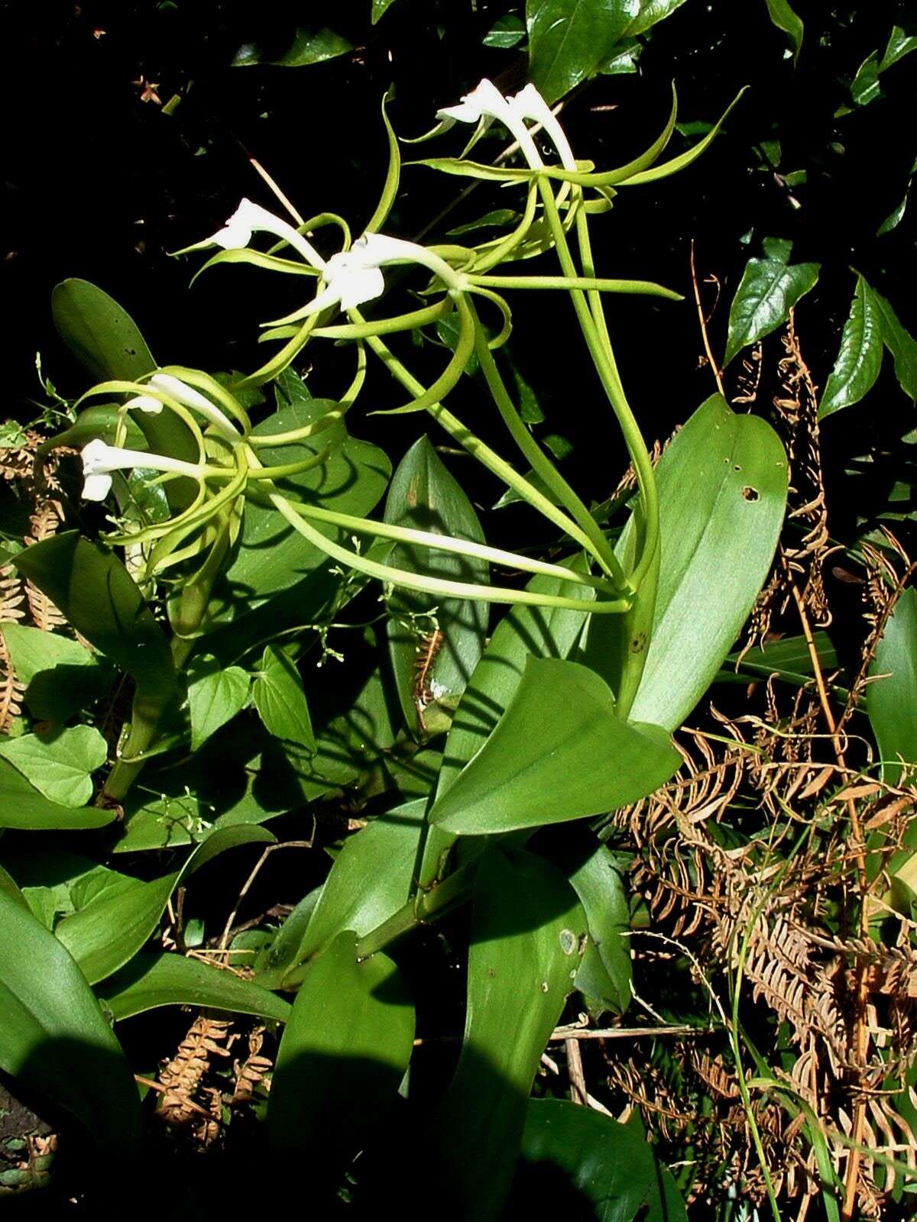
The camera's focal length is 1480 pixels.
[request] What's the orchid plant near (452, 296)'s width?
a) 39 centimeters
b) 18 centimeters
c) 12 centimeters
d) 26 centimeters
[reply] b
[request] How wide is the broad green leaf near (709, 551), for grasping purposes?
a) 6 centimeters
b) 4 centimeters
c) 9 centimeters
d) 14 centimeters
[reply] b
[request] I'm trying to figure out if the broad green leaf near (709, 551) or the white orchid flower near (367, 275) is closer to the camera. Which?
a) the white orchid flower
b) the broad green leaf
[reply] a
